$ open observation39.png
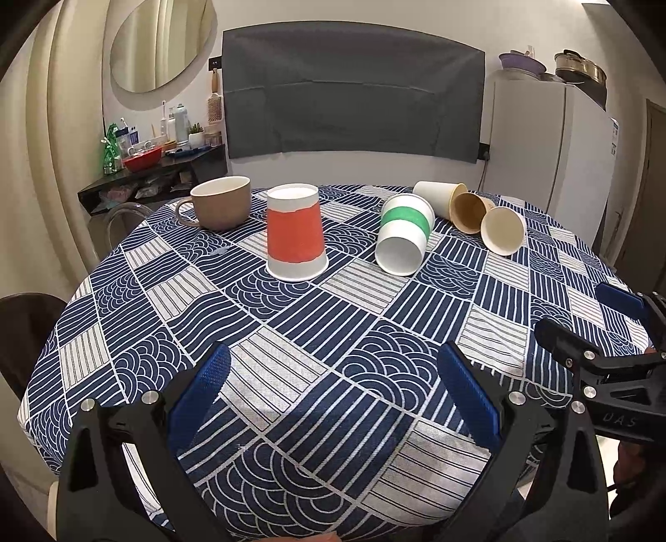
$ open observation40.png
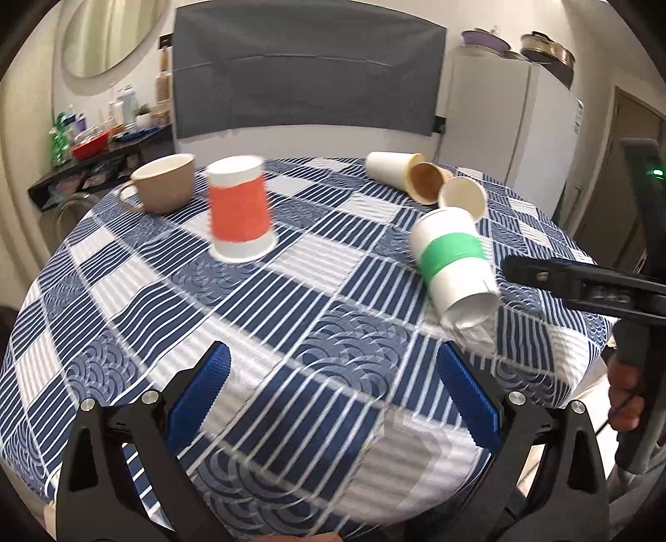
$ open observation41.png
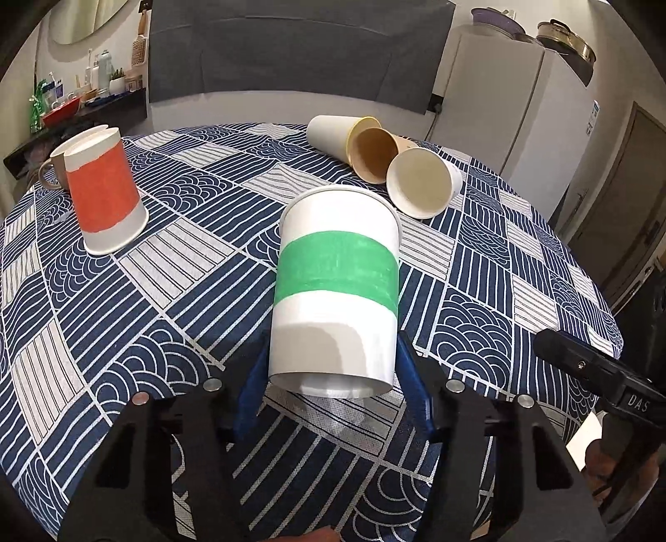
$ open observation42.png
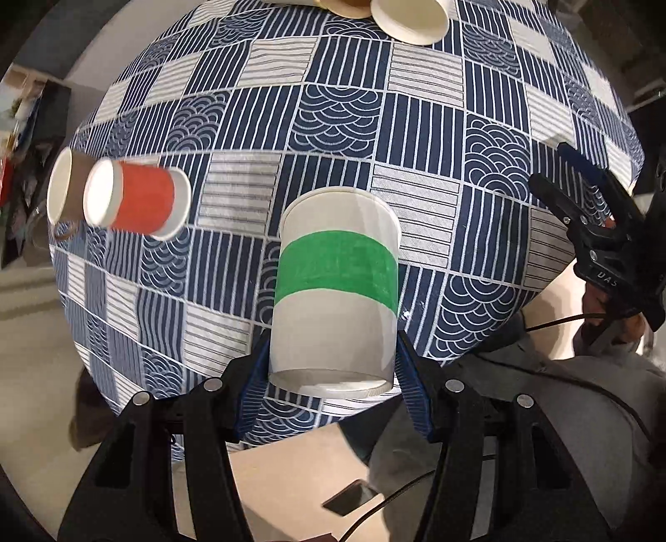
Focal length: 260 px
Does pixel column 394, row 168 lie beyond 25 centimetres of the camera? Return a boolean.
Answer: False
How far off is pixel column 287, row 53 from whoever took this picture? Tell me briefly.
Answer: About 18.9 centimetres from the camera.
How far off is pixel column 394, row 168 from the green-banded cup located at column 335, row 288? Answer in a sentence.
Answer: I get 13.7 centimetres.
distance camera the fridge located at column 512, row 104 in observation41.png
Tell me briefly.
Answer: 55.8 centimetres, roughly.
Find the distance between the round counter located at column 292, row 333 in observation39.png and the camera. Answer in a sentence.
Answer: That's 21.6 centimetres.
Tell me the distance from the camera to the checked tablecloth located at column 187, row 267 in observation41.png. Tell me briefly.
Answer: About 16.3 centimetres.
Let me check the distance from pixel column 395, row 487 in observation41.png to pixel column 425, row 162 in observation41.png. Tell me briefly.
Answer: Around 26.5 centimetres.
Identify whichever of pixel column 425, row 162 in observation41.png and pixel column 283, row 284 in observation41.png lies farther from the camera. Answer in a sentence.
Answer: It's pixel column 425, row 162 in observation41.png.
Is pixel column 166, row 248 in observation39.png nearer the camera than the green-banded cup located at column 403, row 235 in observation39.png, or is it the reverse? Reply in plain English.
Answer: The green-banded cup located at column 403, row 235 in observation39.png, it seems.
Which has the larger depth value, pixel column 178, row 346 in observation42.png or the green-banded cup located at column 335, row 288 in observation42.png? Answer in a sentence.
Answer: It would be pixel column 178, row 346 in observation42.png.
